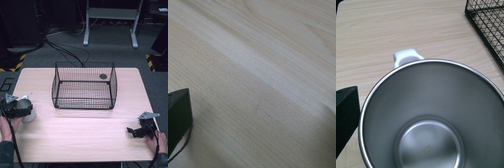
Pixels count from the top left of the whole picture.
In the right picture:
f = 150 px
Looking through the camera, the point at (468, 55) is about 9.8 inches away.
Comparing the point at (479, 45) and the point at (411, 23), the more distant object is the point at (411, 23).
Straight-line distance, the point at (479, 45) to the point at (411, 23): 5.3 inches.
